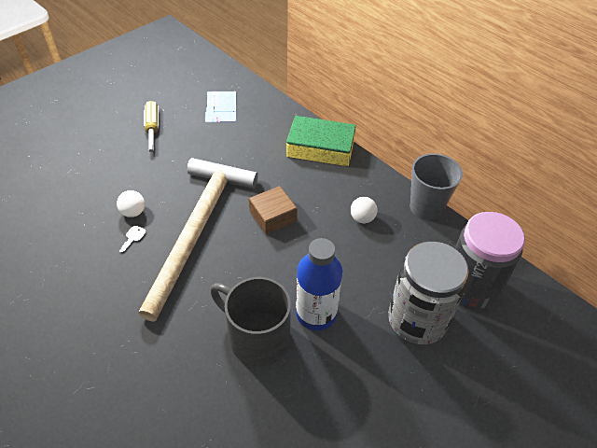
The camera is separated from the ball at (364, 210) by 82.3 cm.
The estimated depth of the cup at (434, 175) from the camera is 85.9 cm.
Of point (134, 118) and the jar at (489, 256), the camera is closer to the jar at (489, 256).
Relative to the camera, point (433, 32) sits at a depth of 117.2 cm.
